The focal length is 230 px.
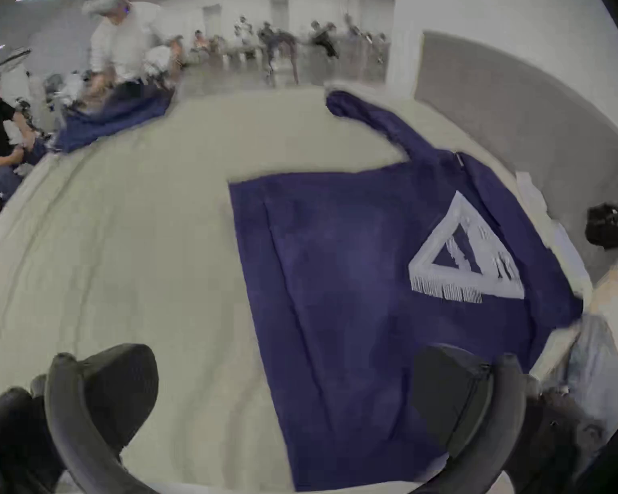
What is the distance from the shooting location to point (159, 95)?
2.520ft

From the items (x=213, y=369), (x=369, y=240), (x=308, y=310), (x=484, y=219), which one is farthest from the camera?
(x=484, y=219)

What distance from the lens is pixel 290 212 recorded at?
12.74 inches

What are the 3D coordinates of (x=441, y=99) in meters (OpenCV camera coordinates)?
(0.605, -0.639, 0.767)

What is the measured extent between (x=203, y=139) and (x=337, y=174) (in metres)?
0.351

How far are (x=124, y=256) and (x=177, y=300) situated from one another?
0.128 metres

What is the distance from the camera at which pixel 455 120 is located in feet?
2.418

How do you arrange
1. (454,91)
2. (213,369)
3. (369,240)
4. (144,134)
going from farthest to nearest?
1. (454,91)
2. (144,134)
3. (369,240)
4. (213,369)

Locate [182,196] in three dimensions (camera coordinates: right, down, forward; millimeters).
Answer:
(-219, -88, 349)

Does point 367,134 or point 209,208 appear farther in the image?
point 367,134

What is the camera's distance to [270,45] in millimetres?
2029

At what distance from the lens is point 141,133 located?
0.537 meters

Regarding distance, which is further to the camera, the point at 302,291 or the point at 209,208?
the point at 209,208

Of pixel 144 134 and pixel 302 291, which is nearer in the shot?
pixel 302 291

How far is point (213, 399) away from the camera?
179mm

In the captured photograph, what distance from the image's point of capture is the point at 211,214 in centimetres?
32.7

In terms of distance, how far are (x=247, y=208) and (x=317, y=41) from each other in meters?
7.216

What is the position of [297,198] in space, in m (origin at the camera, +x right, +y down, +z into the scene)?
(-0.017, -0.074, 0.343)

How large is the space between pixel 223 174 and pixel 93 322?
0.330 meters

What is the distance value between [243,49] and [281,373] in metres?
8.154

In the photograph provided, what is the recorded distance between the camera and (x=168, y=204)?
0.335 metres

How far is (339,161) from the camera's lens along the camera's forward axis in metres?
0.439

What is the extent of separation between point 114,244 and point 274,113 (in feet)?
1.811
